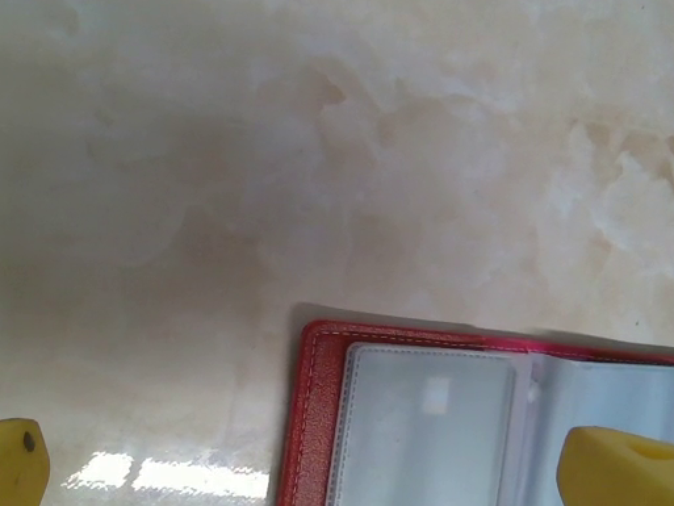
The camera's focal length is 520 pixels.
[INFO] straight-line distance the spot at pixel x=489, y=496 to the spot at pixel x=519, y=285 (cm): 7
[INFO] straight-line distance the card holder near x=478, y=454 to the spot at pixel x=235, y=32 (cm): 15
[INFO] straight-line distance the spot at pixel x=109, y=36 to the spot at pixel x=329, y=20 (cm): 6
[INFO] straight-line distance the spot at pixel x=175, y=196 to the spot at pixel x=75, y=20 (cm): 5
[INFO] sensor-to-card holder near x=478, y=454 distance (cm): 17
